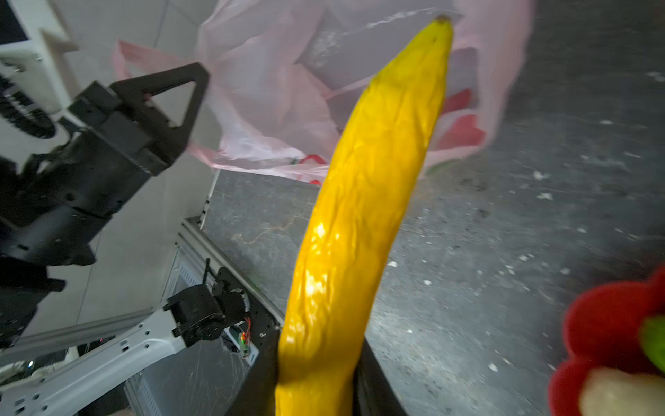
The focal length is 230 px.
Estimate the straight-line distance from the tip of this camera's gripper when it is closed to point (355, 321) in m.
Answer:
0.029

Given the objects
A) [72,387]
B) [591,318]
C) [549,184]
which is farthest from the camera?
[72,387]

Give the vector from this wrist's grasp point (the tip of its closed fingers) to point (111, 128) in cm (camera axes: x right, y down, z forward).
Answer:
(-15.1, -10.6, 7.7)

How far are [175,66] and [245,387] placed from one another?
0.277 metres

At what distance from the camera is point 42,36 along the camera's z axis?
171 millimetres

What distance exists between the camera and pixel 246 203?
0.548 meters

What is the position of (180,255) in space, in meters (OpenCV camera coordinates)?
(-0.395, 0.127, 0.668)

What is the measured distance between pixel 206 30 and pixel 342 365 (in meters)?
0.306

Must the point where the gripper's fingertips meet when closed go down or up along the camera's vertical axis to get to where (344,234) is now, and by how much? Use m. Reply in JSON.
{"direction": "up", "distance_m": 0.043}

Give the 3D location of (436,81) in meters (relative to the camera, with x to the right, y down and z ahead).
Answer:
(0.037, -0.037, 0.073)

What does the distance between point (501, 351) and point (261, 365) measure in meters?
0.342

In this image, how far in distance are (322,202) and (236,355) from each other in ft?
1.838

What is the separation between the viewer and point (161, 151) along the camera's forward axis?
207 mm

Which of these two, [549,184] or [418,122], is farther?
[549,184]

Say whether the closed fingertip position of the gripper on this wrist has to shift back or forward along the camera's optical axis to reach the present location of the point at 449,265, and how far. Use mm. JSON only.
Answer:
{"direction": "forward", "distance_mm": 227}

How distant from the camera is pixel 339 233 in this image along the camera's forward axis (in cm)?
7.5

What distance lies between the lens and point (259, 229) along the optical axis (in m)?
0.518

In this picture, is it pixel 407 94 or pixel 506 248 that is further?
pixel 506 248

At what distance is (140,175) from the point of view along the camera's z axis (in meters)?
0.205

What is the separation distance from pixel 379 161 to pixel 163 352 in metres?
0.458

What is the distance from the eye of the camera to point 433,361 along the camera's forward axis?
320 mm

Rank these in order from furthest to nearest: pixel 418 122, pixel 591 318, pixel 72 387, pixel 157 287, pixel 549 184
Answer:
pixel 157 287, pixel 72 387, pixel 549 184, pixel 591 318, pixel 418 122

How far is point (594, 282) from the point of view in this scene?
250mm

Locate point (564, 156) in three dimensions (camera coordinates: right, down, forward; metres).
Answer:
(0.287, -0.056, 0.271)

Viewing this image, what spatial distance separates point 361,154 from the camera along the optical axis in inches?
2.97

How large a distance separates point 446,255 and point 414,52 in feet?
1.006

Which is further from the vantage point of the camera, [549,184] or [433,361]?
[433,361]
